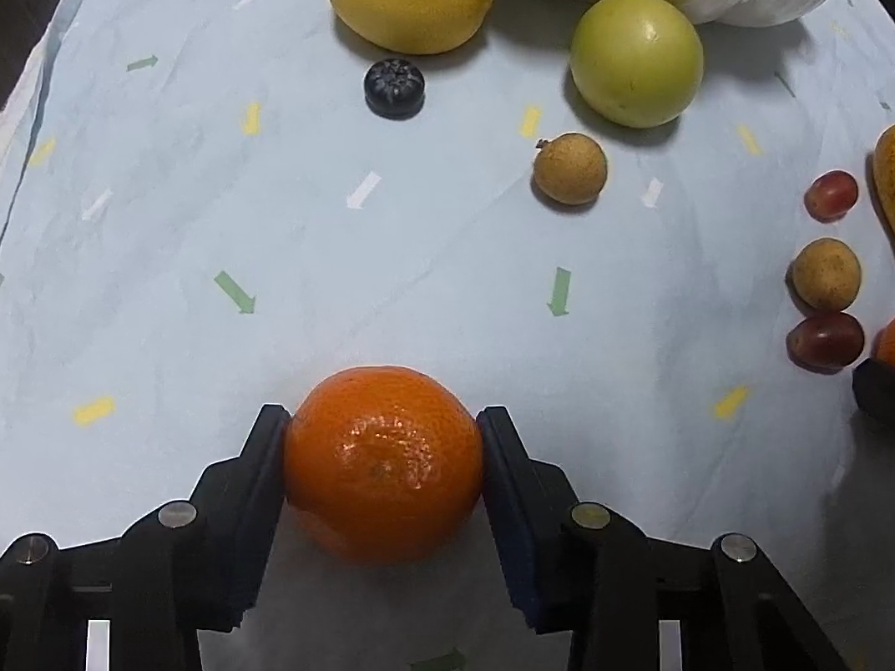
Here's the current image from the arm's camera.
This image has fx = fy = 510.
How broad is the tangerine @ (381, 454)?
4.1 centimetres

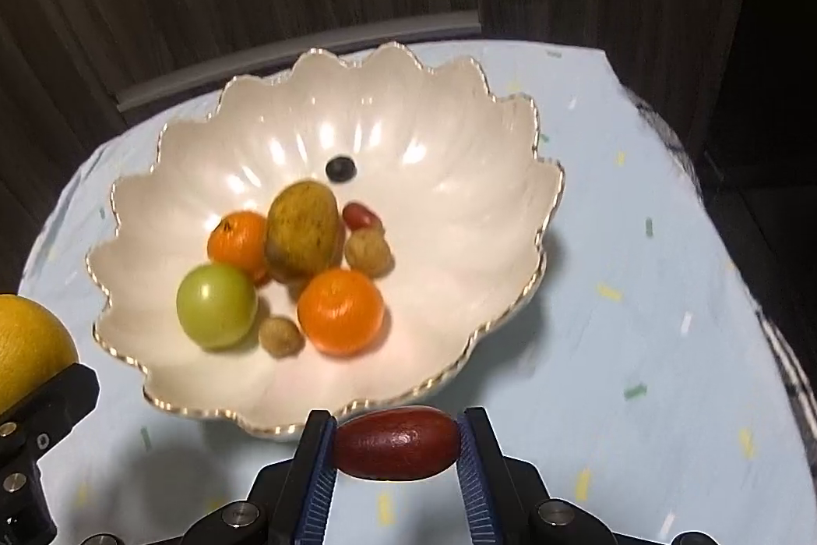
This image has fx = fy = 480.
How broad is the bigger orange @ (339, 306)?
4.4 centimetres

